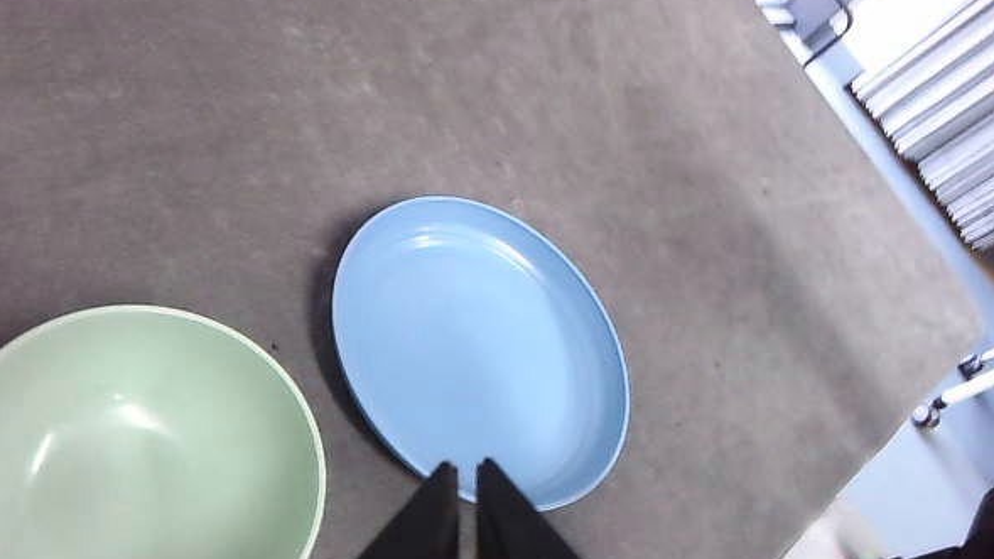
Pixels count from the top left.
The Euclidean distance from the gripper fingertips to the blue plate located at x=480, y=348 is 33.8 cm.
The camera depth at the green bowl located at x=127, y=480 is 32.2 cm.
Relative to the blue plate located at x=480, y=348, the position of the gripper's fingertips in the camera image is lower.
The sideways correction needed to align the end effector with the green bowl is 14.4 cm to the left.
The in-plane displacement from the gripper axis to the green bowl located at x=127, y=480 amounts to 14.4 cm to the left and 11.2 cm down.
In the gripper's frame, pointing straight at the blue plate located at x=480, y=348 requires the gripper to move down.
